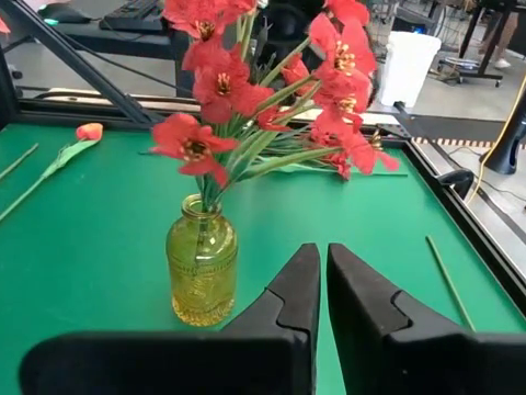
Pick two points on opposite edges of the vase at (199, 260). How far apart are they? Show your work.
True span ≈ 5.7 cm
Edges: (168, 260), (236, 260)
Apparent span = 236 - 168 = 68 px
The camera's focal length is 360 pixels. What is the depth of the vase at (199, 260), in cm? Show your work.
Depth = focal length * true span / apparent span = 360 * 5.7 / 68 = 30.2 cm
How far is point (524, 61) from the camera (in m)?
5.071
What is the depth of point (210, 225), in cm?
29.8
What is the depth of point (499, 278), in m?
0.455
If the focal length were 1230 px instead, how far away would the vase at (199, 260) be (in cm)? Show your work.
Depth = focal length * true span / apparent span = 1230 * 5.7 / 68 = 103.1 cm
